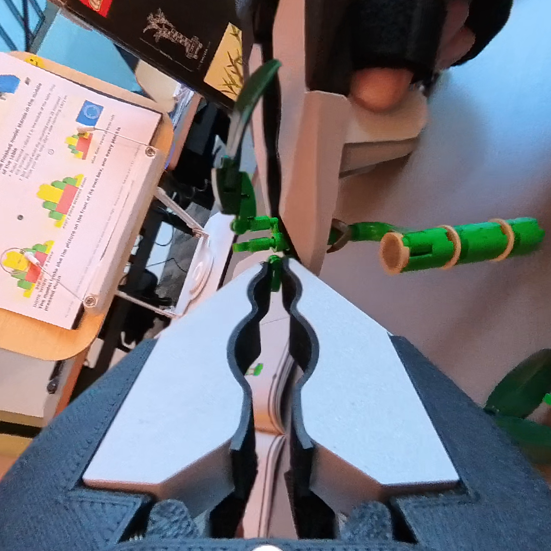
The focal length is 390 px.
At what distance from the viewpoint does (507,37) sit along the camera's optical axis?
0.245 meters

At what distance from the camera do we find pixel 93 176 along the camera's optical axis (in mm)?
474

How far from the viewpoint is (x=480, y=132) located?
23.3cm

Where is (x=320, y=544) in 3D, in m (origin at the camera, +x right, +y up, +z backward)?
(0.006, -0.037, -0.050)

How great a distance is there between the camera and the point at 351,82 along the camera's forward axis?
14.1 cm

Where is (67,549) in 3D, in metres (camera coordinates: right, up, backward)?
(-0.030, -0.040, -0.054)

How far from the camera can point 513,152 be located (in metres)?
0.208

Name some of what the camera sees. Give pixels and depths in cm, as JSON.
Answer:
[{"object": "lego box", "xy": [161, 1], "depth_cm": 41.5}, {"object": "leaf", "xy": [250, 101], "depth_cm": 13.8}, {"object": "green bamboo stalk", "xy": [463, 243], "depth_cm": 14.8}]

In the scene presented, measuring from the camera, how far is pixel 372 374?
84mm

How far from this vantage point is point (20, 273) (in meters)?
0.441

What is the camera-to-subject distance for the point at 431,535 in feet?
0.179
